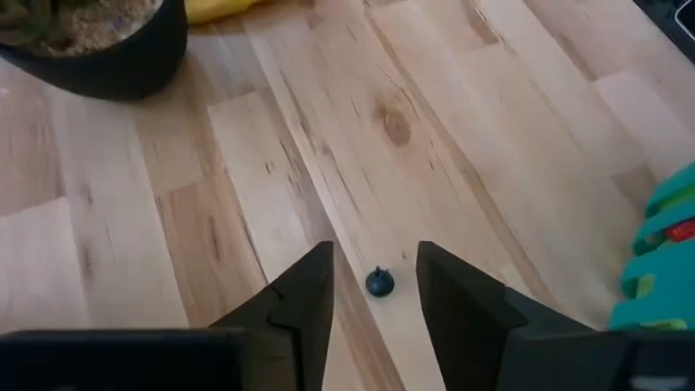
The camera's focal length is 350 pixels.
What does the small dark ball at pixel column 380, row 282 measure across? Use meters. 0.014
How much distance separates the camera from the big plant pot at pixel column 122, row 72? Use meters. 0.189
